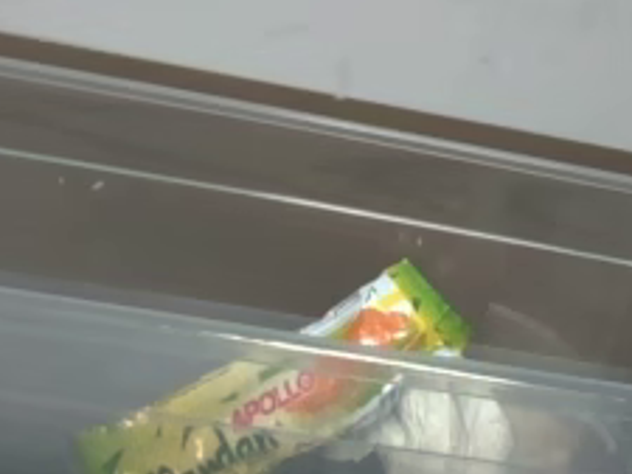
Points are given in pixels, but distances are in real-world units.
straight-line distance point 622,461 to point 60,144:
22 cm.
distant one of point 68,337, point 290,18:
Point 290,18.
point 60,144 distance from viewpoint:
35 cm.
point 313,130 camera range:
33 cm.
real distance point 313,130 to point 290,18:
28 cm.
point 622,461 depth:
23 cm.
point 327,214 / point 68,337 distance:
14 cm.
